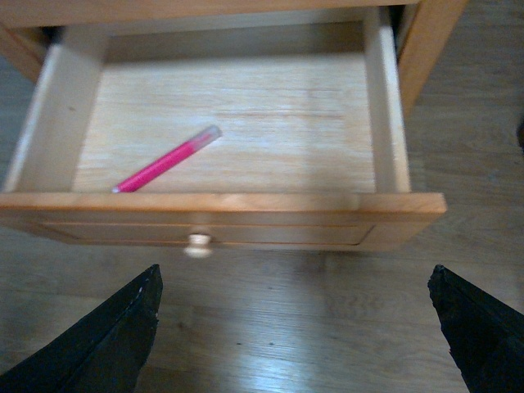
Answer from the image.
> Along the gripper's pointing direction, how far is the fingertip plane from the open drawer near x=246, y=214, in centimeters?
12.6 centimeters
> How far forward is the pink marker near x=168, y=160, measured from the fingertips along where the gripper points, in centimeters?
25.7 centimeters
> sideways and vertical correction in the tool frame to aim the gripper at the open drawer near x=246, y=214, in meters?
0.020 meters left, then 0.059 meters down
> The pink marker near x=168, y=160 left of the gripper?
Yes
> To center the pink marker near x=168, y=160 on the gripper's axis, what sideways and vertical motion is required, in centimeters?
11.3 centimeters left, then 7.2 centimeters down
